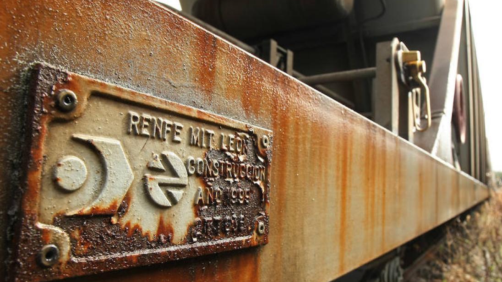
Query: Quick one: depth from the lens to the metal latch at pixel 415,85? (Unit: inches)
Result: 71.9 inches.
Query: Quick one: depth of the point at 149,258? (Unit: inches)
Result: 32.1 inches.
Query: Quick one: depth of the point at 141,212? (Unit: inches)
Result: 32.0 inches.
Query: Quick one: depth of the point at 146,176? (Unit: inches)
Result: 32.1 inches.
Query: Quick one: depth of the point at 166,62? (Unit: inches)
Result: 33.5 inches.
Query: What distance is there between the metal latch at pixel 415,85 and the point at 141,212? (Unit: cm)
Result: Roughly 126.5 centimeters in a straight line.
